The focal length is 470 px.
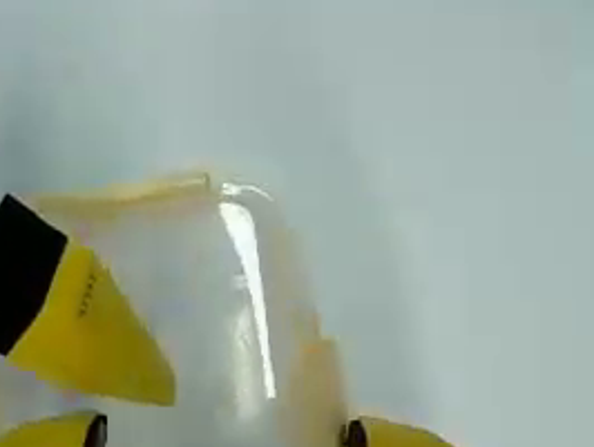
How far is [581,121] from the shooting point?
246 millimetres

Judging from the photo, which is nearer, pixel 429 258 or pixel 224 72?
pixel 429 258

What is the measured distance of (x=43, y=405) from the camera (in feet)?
0.62

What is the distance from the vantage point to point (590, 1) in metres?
0.29

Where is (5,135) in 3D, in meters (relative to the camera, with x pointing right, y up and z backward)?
(-0.182, 0.055, -0.252)

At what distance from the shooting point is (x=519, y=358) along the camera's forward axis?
0.641ft

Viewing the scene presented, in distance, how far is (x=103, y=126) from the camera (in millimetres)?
250

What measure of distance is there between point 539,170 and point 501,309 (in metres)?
0.08

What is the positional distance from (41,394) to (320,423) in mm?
130

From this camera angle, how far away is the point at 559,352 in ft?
0.64

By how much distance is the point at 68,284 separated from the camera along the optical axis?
87mm

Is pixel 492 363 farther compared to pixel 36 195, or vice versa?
pixel 36 195

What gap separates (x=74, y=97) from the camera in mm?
261

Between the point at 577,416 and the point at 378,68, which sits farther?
the point at 378,68

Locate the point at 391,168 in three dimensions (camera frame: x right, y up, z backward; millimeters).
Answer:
(49, 27, -235)

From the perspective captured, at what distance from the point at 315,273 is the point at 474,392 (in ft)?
0.30

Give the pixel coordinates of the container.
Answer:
(204,360)
